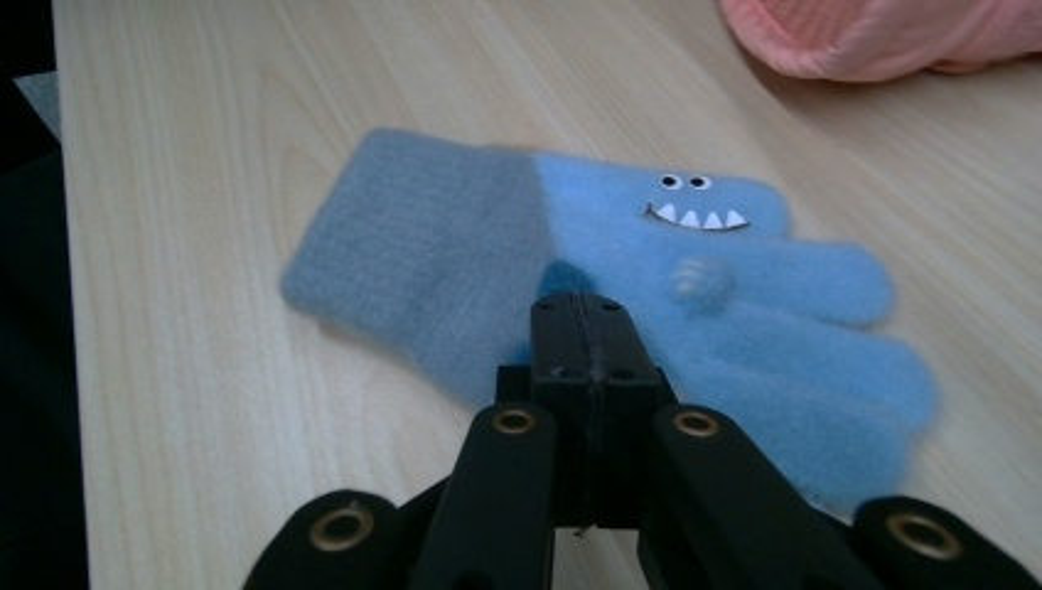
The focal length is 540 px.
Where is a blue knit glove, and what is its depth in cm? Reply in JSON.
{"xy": [458, 227], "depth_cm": 13.0}
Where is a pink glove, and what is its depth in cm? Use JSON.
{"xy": [836, 40], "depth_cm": 11.7}
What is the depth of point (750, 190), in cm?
12.9
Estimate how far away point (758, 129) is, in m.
0.142
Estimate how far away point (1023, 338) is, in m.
0.110
